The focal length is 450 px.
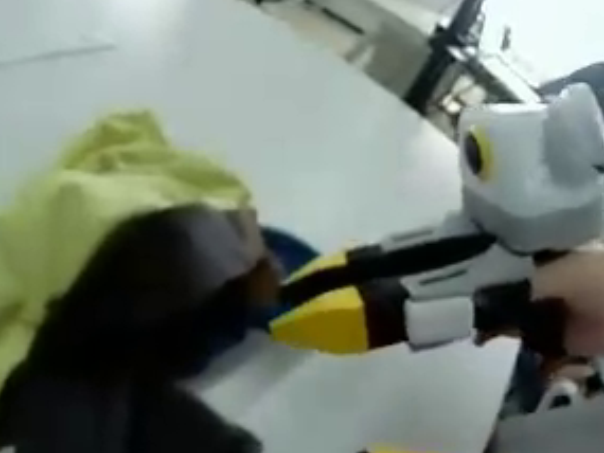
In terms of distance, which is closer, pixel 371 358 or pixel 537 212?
pixel 537 212

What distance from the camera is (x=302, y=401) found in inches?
10.38

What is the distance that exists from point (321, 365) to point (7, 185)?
253 mm

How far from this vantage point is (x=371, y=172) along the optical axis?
0.52 meters

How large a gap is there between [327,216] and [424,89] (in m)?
0.68

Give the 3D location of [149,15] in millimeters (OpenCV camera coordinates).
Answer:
(-214, -331, 612)

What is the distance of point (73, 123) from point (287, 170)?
0.20 meters

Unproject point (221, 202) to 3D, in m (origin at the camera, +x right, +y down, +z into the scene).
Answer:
(-0.060, -0.018, 0.331)

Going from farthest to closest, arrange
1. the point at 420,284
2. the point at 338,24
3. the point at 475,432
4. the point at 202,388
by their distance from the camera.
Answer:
the point at 338,24 > the point at 475,432 > the point at 202,388 > the point at 420,284

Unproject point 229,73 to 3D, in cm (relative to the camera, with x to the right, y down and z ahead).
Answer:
(-8.5, -20.0, 55.7)

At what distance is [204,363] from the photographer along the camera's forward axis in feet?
0.78

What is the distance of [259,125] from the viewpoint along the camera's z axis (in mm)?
481

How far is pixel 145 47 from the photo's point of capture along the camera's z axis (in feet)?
1.70

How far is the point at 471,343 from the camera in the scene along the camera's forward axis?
1.268ft

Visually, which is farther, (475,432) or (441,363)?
(441,363)

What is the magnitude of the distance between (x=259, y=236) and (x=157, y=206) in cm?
7.0

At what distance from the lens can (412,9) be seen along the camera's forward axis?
2587 mm

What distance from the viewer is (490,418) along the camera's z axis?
334 mm

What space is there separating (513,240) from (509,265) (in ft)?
0.04

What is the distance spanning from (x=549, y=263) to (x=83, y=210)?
238 millimetres

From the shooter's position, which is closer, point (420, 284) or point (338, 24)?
point (420, 284)

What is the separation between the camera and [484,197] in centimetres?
21.5

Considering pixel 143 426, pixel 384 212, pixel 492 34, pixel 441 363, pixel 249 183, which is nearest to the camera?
pixel 143 426
